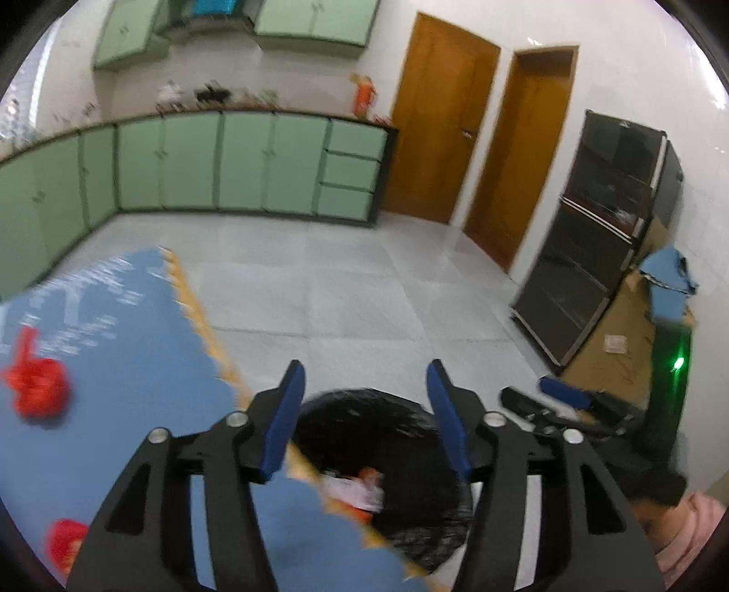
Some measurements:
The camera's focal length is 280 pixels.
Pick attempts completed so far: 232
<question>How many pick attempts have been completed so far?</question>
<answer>So far, 232 pick attempts have been completed.</answer>
<question>Which is the closer of the two, the blue table located at x=136, y=364 or the spot at x=151, y=208? Answer in a sentence.</question>
<answer>The nearer one is the blue table located at x=136, y=364.</answer>
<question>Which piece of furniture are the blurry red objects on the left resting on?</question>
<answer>They are resting on the blue-topped table.</answer>
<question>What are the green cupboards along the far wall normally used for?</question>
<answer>They are normally used for storing household items.</answer>
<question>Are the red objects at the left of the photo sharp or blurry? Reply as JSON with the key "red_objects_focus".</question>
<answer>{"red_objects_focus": "blurry"}</answer>
